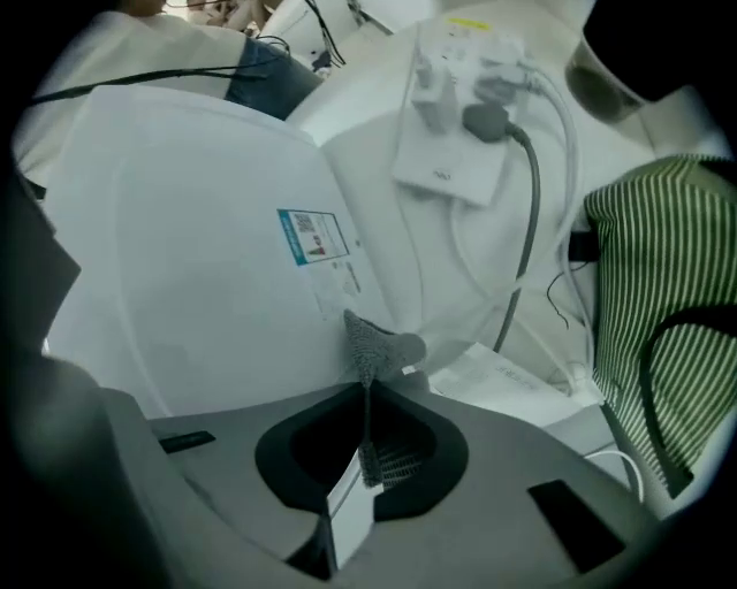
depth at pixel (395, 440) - 0.076 meters
